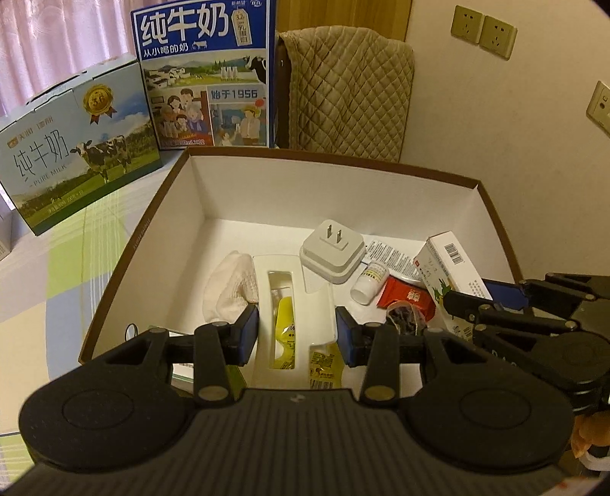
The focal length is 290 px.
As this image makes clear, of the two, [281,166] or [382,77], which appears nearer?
[281,166]

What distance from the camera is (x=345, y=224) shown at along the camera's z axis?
14.18 inches

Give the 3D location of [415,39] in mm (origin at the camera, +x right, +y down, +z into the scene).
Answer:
(324, -556, 586)

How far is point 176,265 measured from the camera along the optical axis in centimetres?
29.5

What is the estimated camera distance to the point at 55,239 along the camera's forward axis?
33.7 cm

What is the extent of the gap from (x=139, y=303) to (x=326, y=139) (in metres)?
0.541

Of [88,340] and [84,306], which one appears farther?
[84,306]

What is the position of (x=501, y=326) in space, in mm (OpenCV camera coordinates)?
(118, 48, 129)

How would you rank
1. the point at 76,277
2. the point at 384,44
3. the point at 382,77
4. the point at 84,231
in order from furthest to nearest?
the point at 382,77 > the point at 384,44 > the point at 84,231 > the point at 76,277

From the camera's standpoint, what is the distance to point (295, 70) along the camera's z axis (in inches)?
18.83

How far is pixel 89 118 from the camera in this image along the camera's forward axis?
0.980ft

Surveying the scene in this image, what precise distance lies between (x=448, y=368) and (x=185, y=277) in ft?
0.989

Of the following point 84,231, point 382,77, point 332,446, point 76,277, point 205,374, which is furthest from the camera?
point 382,77

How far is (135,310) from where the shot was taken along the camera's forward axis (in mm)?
212

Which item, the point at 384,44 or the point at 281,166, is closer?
the point at 281,166

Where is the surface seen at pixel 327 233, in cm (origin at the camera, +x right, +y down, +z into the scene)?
(3.4, -1.0, 32.6)

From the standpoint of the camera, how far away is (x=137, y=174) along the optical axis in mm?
421

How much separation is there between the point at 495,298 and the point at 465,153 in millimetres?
612

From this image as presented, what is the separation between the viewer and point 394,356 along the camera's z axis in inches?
3.02

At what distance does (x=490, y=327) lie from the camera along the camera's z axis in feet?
0.422

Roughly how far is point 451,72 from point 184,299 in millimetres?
765

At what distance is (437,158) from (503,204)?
0.781 feet
